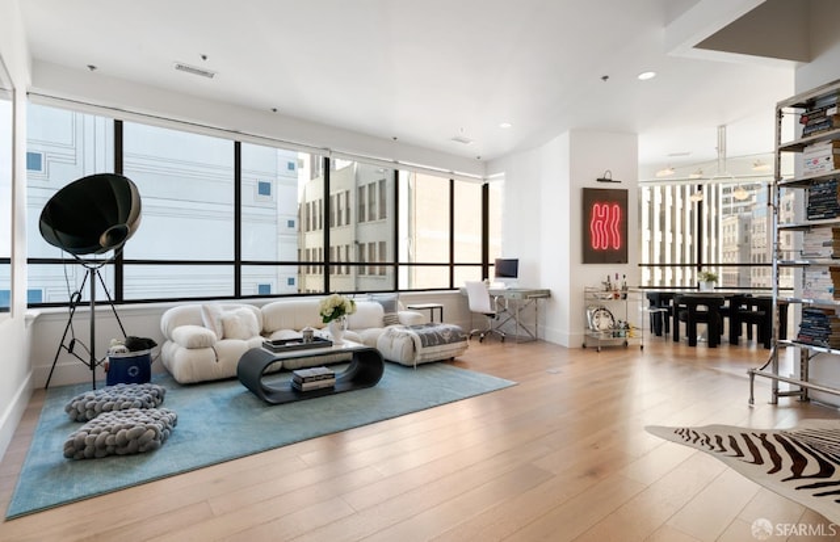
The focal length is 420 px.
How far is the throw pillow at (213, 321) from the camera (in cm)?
452.7
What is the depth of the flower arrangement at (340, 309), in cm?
415.0
